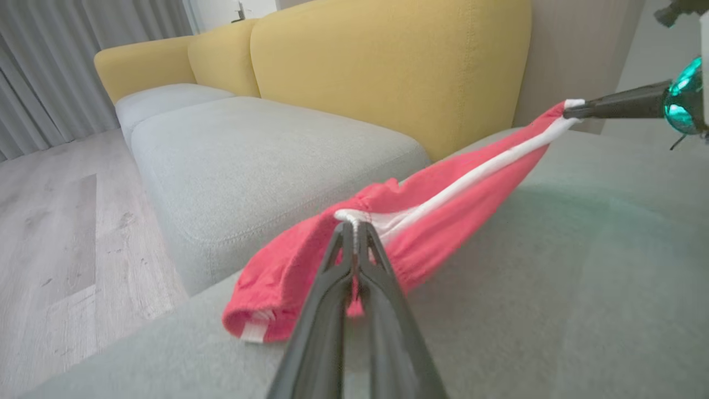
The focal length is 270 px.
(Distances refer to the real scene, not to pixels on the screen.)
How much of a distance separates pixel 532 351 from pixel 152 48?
274.1cm

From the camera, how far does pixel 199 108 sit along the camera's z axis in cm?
109.3

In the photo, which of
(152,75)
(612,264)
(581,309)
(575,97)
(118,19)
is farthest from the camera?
(118,19)

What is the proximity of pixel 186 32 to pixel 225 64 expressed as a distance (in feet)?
6.12

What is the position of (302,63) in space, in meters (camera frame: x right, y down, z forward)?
(-0.190, -0.544, 0.986)

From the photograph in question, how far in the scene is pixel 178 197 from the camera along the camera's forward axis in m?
0.51

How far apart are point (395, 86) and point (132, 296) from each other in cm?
95.0

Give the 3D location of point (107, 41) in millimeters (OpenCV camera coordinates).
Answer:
(-2257, -1550, 2330)

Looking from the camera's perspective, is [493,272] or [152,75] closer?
[493,272]

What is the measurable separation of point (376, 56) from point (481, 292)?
27.04 inches

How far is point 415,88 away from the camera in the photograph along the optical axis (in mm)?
661

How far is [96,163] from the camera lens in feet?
5.81

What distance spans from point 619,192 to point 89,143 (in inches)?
128.36

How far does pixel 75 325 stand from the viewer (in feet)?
2.29

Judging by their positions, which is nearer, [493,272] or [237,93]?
[493,272]

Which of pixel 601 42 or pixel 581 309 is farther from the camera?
pixel 601 42

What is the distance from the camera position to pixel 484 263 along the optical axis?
0.808 ft

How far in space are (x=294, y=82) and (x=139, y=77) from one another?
170.4cm

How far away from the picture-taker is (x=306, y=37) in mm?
913

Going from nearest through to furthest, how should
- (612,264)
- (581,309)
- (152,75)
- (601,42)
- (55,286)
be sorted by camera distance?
(581,309)
(612,264)
(601,42)
(55,286)
(152,75)

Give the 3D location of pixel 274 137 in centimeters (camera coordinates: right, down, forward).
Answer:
(-19.4, -17.9, 65.3)

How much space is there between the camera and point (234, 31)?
1337 mm

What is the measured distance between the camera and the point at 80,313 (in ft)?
2.39
